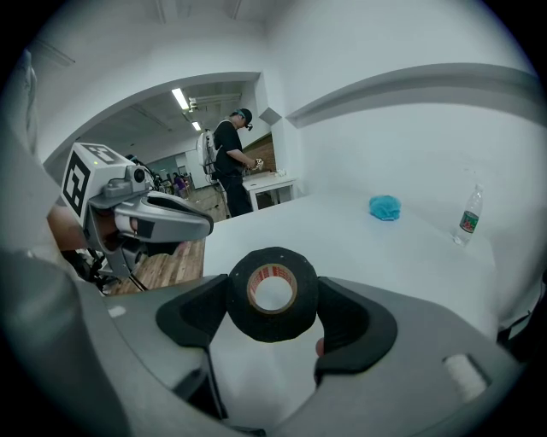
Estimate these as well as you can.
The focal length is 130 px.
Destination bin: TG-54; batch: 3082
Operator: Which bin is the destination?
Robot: TG-54
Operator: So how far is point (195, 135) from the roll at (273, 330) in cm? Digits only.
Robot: 673.1
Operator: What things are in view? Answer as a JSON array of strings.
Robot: ["roll of black tape", "gripper jaws", "white table", "crumpled blue item", "clear bottle", "person", "device with a black-and-white marker"]
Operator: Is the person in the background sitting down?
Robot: No, the person is standing.
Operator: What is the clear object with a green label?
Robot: A plastic bottle
